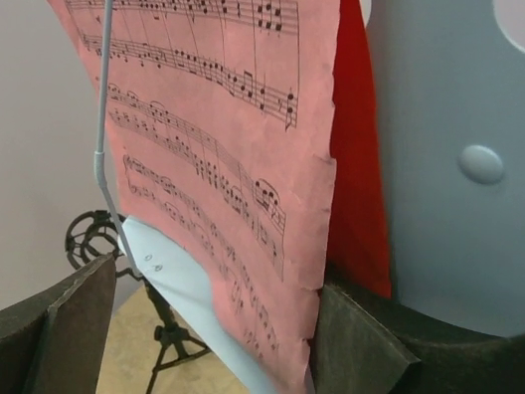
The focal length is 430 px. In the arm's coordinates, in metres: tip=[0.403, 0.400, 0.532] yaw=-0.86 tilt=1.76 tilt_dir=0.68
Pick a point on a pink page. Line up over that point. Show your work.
Pink page: pixel (225, 16)
Spot straight below the gripper: (233, 371)
Gap right in the image ≈ 0.021 m
Gap up in the image ≈ 0.011 m
Image right, in the arm's axes = (cos(yaw), sin(yaw)) = (cos(-0.86), sin(-0.86)) = (0.652, -0.758)
Image up, in the arm's axes = (-sin(yaw), cos(yaw)) = (0.758, 0.652)
Move = gap right × image right + gap up × image up = 0.021 × (0.652, -0.758) + 0.011 × (0.758, 0.652) = (0.022, -0.009) m
New position = tip + move = (0.403, 0.400) + (0.022, -0.009) = (0.425, 0.391) m
Distance to move = √(0.022² + (-0.009)²) = 0.024 m
Lined up before moving (within 0.02 m)? 0.024 ≥ 0.02, so no
